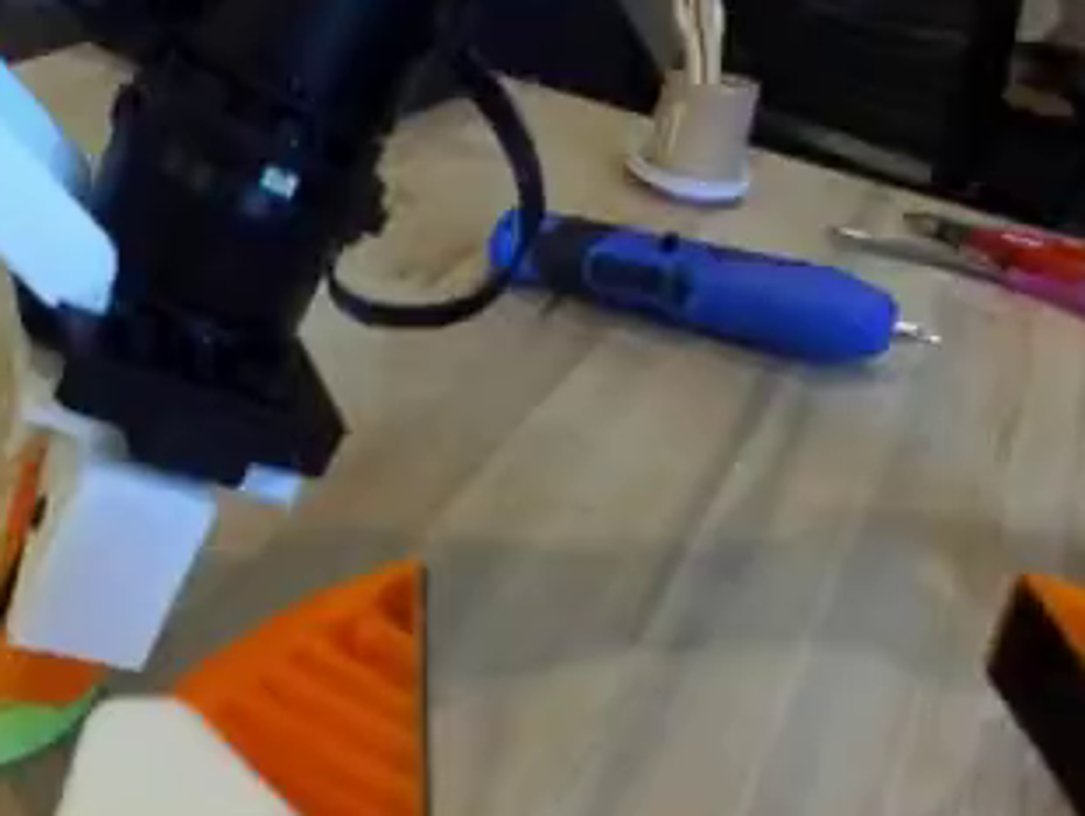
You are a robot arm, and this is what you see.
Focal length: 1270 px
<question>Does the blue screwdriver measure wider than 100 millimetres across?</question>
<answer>No.</answer>
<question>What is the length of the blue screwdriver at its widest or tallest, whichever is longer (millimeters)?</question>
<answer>222</answer>
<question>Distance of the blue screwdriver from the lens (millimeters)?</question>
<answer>622</answer>
